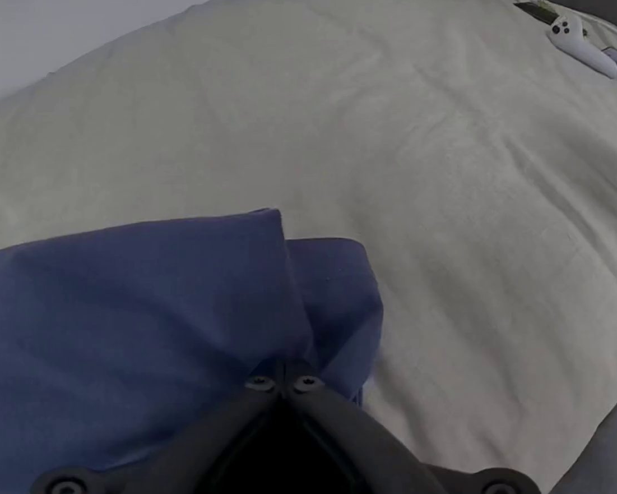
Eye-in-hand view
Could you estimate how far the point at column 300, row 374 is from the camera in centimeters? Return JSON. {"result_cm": 10.0}
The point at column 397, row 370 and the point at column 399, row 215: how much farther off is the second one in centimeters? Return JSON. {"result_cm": 4.6}
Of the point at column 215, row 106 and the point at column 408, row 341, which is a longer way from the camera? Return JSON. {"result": "point at column 215, row 106"}
